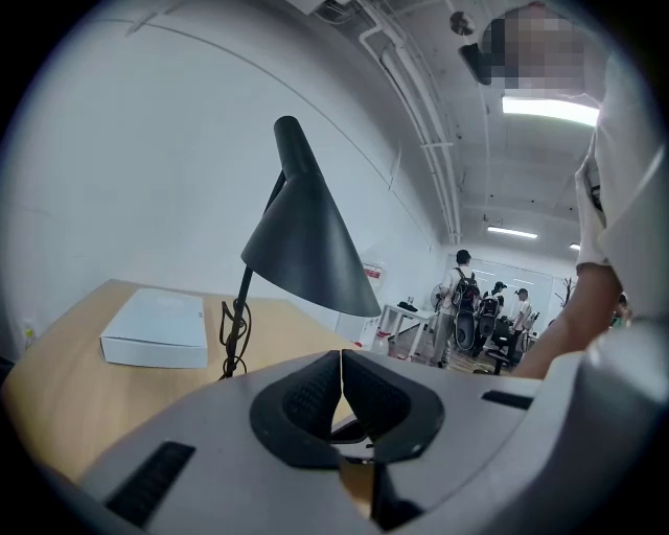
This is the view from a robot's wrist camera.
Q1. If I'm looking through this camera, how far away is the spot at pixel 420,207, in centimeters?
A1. 240.9 centimeters

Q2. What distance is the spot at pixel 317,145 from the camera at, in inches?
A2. 37.2 inches

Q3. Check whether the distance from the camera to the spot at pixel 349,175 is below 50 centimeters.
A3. No

